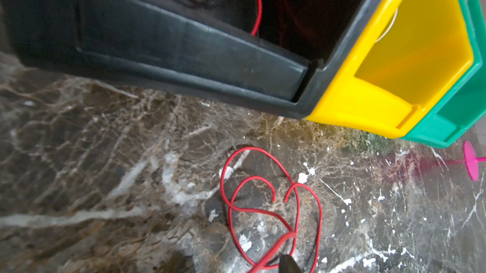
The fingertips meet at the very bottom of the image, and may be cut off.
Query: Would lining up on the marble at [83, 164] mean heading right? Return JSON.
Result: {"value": false}
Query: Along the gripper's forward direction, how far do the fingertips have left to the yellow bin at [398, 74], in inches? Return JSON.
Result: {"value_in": 4.7}
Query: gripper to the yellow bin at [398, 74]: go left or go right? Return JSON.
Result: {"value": "right"}
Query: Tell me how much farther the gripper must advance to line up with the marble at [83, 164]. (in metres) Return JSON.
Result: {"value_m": 0.010}
